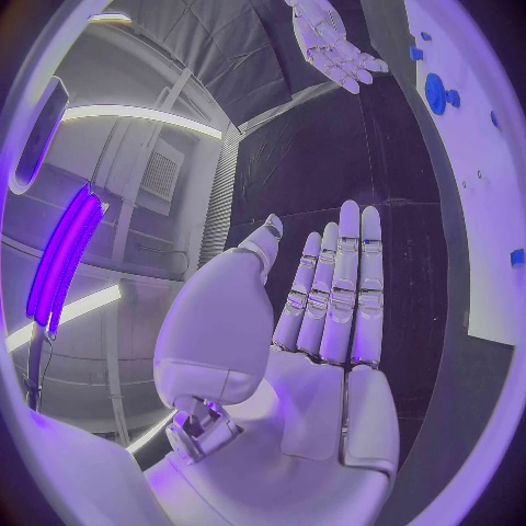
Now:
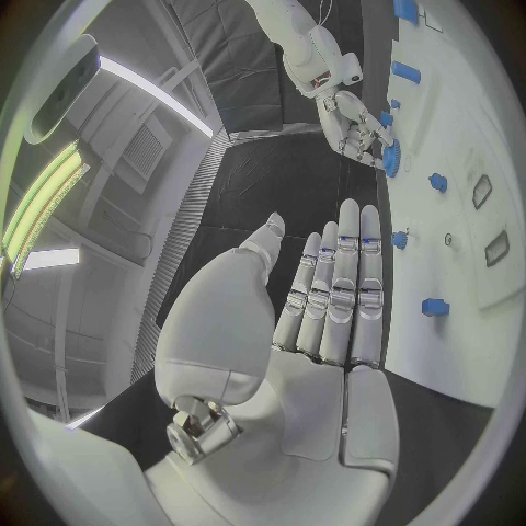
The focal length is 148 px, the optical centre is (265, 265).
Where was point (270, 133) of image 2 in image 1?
[280, 109]
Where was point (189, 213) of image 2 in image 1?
[217, 218]
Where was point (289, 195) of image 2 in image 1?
[317, 166]
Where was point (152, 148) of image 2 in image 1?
[167, 169]
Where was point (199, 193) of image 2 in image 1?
[223, 195]
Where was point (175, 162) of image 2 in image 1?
[193, 174]
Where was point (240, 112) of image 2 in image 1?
[244, 101]
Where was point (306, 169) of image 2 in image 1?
[328, 133]
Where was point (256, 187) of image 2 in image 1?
[280, 169]
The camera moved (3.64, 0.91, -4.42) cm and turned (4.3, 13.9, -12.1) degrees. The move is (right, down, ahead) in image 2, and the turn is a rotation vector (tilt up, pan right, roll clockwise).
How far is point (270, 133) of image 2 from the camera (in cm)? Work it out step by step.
Match in image 1: (280, 109)
Lens distortion: too large to triangulate
Depth ≈ 114.1 cm
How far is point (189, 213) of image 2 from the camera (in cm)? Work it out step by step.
Match in image 1: (217, 218)
Lens distortion: too large to triangulate
Depth ≈ 136.8 cm
